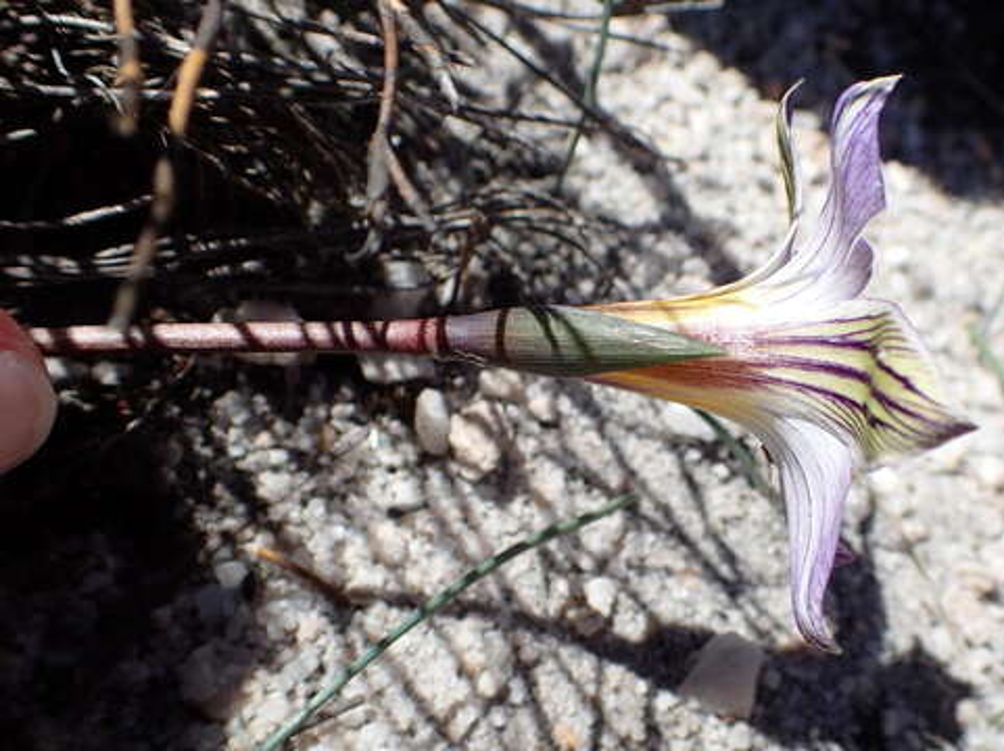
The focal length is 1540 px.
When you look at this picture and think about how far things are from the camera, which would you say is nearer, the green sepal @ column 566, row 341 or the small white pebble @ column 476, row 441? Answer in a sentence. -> Of the green sepal @ column 566, row 341 and the small white pebble @ column 476, row 441, the camera is closer to the green sepal.
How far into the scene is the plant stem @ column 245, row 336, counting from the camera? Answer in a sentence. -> The z-distance from the camera to the plant stem @ column 245, row 336 is 10 centimetres.
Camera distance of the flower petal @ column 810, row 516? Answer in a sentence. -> From the lens, the flower petal @ column 810, row 516 is about 10 centimetres away.
